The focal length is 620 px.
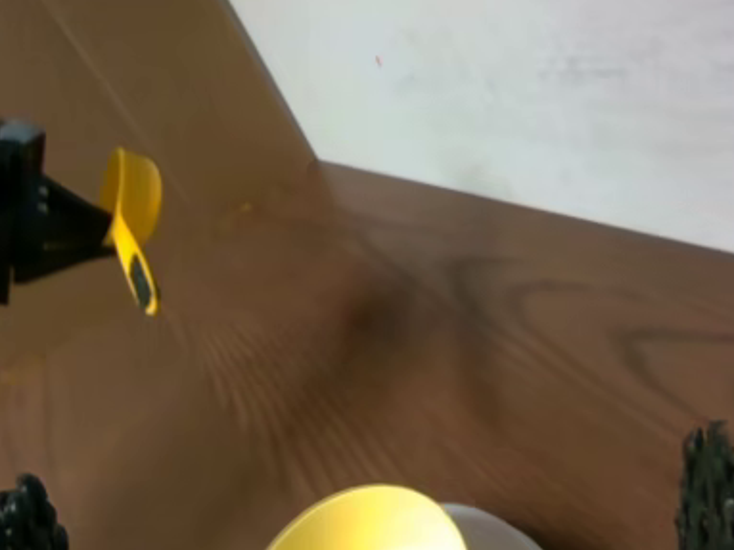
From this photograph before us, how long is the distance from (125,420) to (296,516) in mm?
305

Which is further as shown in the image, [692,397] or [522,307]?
[522,307]

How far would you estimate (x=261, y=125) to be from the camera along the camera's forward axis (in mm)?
1005

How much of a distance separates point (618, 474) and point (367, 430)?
19.0 cm

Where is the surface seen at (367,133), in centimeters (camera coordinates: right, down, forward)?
(-0.1, -18.8, 83.6)

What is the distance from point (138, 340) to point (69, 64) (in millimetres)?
400

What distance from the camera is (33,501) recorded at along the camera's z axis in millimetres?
89

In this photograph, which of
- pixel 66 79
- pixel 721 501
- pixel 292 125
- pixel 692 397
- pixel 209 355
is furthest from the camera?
pixel 292 125

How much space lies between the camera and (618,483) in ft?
1.155

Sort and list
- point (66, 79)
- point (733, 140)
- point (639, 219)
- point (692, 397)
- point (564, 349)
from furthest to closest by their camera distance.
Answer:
point (66, 79) > point (639, 219) > point (564, 349) > point (733, 140) > point (692, 397)

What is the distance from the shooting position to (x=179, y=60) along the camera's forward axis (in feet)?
3.045

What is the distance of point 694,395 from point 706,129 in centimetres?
17.2

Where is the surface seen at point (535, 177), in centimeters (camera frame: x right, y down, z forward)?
(15.7, -9.1, 58.9)

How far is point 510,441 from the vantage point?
0.410 metres

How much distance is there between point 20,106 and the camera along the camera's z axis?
2.764ft

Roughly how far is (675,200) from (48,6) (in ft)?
2.669

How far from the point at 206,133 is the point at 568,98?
0.631 meters

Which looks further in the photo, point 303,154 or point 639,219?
point 303,154

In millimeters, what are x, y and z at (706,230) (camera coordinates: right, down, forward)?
(248, -32, 462)

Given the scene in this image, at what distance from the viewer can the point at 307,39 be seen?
808mm

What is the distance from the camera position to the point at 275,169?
3.384ft

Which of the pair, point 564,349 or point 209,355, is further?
point 209,355

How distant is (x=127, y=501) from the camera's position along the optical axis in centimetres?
54.4
